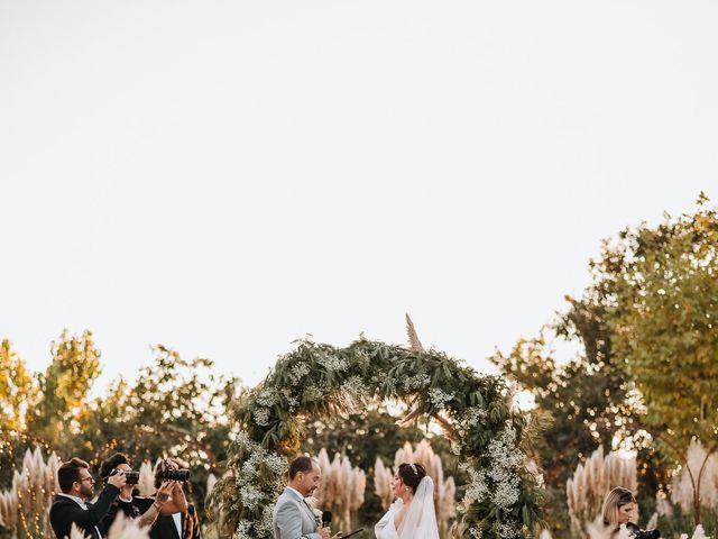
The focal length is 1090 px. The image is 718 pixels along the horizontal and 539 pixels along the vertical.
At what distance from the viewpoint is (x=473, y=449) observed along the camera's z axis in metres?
9.43

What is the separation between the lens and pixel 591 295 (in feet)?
77.2

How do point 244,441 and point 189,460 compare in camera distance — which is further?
point 189,460

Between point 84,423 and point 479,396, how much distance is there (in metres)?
10.7

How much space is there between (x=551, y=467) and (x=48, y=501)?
10031mm

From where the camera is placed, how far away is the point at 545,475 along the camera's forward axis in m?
19.7

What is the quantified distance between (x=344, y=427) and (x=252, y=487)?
8.65 m

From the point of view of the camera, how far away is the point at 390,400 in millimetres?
9648

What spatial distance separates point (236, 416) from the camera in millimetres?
9914

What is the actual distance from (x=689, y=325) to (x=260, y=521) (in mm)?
10752

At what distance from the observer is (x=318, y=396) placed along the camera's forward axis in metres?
9.57

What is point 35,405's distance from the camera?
3080cm

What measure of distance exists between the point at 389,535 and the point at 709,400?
9.85 m

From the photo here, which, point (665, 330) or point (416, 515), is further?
point (665, 330)

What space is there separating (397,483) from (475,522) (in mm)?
750

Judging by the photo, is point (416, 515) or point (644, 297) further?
point (644, 297)

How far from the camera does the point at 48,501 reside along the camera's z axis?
1288 cm

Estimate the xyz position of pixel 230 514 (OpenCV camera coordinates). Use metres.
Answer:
(-1.14, 2.17, 9.64)

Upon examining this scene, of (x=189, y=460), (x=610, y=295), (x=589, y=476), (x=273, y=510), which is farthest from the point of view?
(x=610, y=295)

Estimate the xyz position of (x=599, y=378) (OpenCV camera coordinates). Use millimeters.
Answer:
(4735, 2152, 21391)

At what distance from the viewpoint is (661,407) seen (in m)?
18.0

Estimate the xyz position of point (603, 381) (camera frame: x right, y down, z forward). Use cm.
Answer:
(480, 219, 2138)

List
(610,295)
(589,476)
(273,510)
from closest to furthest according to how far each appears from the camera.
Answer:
1. (273,510)
2. (589,476)
3. (610,295)
